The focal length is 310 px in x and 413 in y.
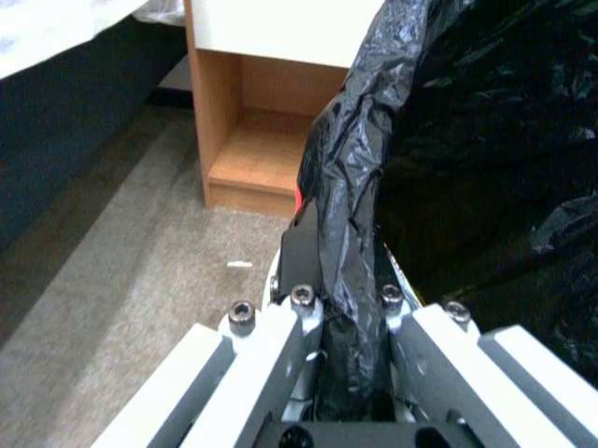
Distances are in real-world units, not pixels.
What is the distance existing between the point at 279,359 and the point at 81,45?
493 millimetres

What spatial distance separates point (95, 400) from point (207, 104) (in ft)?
1.447

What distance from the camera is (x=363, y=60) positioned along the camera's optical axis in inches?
4.86

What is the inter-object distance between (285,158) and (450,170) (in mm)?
559

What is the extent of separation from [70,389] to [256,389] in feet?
1.735

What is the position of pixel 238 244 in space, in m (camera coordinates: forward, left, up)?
(0.654, 0.128, -0.036)

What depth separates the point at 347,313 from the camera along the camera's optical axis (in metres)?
0.090

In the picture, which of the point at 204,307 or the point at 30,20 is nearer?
the point at 30,20

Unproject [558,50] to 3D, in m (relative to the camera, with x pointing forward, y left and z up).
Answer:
(0.169, -0.146, 0.072)

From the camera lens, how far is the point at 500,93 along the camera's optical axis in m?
0.184

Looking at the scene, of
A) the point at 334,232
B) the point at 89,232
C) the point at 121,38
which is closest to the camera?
the point at 334,232

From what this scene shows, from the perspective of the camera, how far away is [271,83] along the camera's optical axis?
0.876 m

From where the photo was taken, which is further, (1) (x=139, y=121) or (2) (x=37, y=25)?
(1) (x=139, y=121)

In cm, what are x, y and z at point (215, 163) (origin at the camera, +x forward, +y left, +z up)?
(71.0, 19.3, 10.3)

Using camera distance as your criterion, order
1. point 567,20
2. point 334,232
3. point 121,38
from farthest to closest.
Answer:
point 121,38 → point 567,20 → point 334,232

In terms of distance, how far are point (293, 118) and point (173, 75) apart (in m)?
0.433

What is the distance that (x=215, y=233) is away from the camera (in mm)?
671

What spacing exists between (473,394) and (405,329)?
26 mm

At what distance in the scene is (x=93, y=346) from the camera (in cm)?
49.1

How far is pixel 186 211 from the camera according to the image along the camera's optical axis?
70.7 centimetres

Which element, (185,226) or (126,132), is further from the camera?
(126,132)

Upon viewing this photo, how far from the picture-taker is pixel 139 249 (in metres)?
0.624

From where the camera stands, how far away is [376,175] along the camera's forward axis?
107 millimetres
